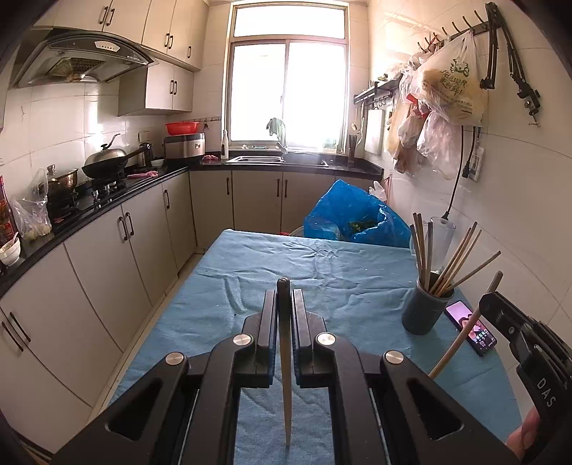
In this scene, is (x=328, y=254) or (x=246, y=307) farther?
(x=328, y=254)

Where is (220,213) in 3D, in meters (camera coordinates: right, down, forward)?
(-0.498, -0.205, 1.669)

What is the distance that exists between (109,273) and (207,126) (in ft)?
5.374

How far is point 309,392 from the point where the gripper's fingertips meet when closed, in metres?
0.226

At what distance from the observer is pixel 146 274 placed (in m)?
1.122

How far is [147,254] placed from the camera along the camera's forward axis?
1.123m

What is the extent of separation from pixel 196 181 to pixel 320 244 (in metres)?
1.278

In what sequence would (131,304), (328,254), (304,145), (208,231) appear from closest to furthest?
(328,254), (131,304), (208,231), (304,145)

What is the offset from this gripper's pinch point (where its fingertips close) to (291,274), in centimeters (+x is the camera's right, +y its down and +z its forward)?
(1.8, 4.7, 37.7)

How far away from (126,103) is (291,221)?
1.619 metres

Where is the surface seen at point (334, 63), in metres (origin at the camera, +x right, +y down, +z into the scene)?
(0.480, -1.673, 1.555)

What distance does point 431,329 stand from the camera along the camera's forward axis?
35.4cm

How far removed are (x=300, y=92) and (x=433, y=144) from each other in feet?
5.206

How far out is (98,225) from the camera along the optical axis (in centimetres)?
71.0

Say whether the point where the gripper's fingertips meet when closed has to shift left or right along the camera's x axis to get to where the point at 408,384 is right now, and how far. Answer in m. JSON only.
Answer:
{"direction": "right", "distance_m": 0.040}

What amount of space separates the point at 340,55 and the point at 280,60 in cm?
58.0

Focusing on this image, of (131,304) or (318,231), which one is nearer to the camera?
(318,231)

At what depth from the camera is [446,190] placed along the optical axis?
0.684m

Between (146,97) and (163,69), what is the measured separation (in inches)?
12.95

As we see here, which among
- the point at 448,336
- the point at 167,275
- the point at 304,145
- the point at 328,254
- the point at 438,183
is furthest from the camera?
the point at 304,145

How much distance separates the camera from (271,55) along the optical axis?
1.575m

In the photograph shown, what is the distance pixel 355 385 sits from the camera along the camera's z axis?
0.053 m

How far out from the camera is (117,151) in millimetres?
912

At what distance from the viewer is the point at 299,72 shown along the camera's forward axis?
164.1 cm

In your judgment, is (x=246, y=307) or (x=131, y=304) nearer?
(x=246, y=307)

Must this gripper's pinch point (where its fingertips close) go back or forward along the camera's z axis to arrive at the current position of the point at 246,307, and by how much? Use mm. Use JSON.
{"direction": "forward", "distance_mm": 276}

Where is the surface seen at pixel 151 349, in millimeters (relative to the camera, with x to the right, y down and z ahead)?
(-221, 183, 283)
